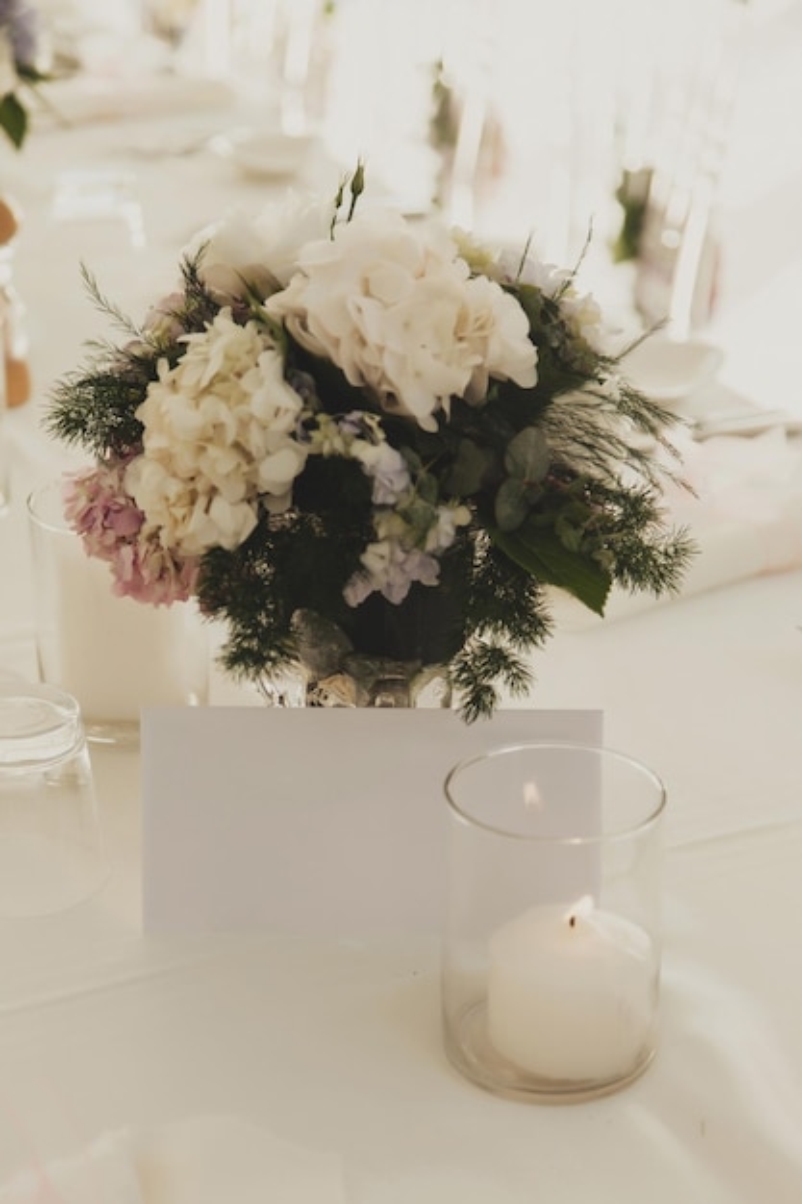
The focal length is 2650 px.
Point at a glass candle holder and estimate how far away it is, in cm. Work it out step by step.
Pixel: (551, 920)
Edge pixels: (547, 1101), (554, 743)
Size in the image = sqrt((554 - 547)^2 + (1101 - 743)^2) = 358 px
Actual size: about 14.1 cm
Depth = focal length * actual size / size in the image = 2650 * 14.1 / 358 = 104.4 cm
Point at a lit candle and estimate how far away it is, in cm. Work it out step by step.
Pixel: (572, 993)
Edge pixels: (554, 906), (589, 1078)
Size in the image = sqrt((589 - 554)^2 + (1078 - 906)^2) = 176 px
Actual size: about 6.9 cm
Depth = focal length * actual size / size in the image = 2650 * 6.9 / 176 = 103.9 cm
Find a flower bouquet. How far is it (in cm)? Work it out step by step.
Pixel: (370, 449)
Edge pixels: (52, 397), (687, 541)
Size in the image = sqrt((687 - 52)^2 + (541 - 397)^2) = 651 px
Actual size: about 26.4 cm
Depth = focal length * actual size / size in the image = 2650 * 26.4 / 651 = 107.5 cm
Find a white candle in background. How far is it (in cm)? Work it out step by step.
Pixel: (118, 643)
Edge pixels: (52, 576), (181, 704)
Size in the image = sqrt((181 - 52)^2 + (704 - 576)^2) = 182 px
Actual size: about 9.0 cm
Depth = focal length * actual size / size in the image = 2650 * 9.0 / 182 = 131.0 cm
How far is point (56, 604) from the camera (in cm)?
130.5
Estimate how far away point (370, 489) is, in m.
1.056
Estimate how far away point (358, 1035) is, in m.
1.091
